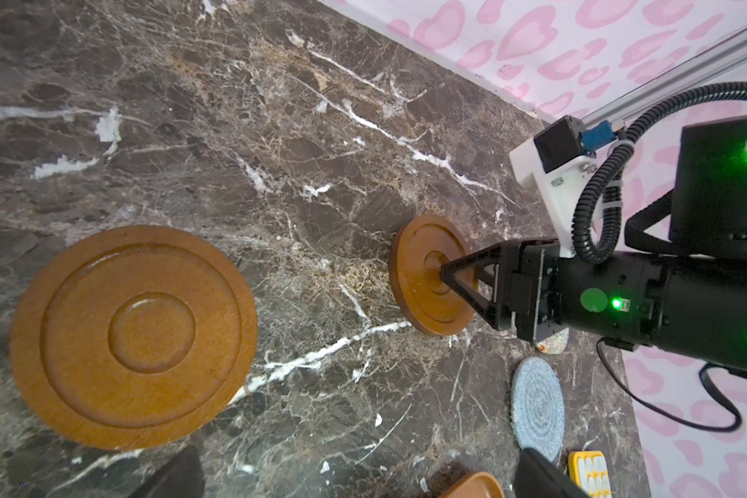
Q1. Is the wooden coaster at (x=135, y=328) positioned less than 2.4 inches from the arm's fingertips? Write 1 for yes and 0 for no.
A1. 0

